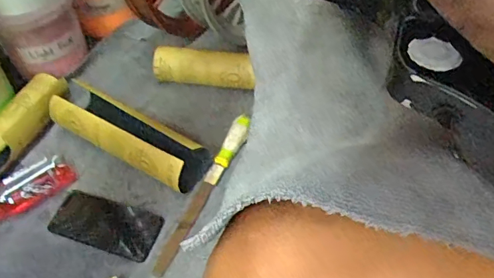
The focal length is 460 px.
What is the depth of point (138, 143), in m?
0.72
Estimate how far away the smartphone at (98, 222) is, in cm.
70.5
